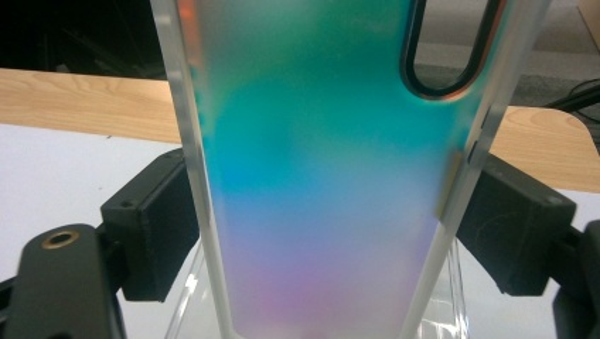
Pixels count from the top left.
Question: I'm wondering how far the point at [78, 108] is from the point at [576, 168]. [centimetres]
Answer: Around 47.9 centimeters

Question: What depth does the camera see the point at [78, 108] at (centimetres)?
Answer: Around 33.7 centimeters

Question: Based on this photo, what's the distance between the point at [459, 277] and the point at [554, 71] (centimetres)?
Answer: Around 151.9 centimeters

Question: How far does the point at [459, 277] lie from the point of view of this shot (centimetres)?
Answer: Around 17.2 centimeters

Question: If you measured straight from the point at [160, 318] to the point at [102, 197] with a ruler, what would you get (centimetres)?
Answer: Around 11.2 centimeters

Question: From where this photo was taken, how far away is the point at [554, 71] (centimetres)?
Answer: Around 125.6 centimeters

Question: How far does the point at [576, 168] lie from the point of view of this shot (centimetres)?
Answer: Around 24.4 centimeters

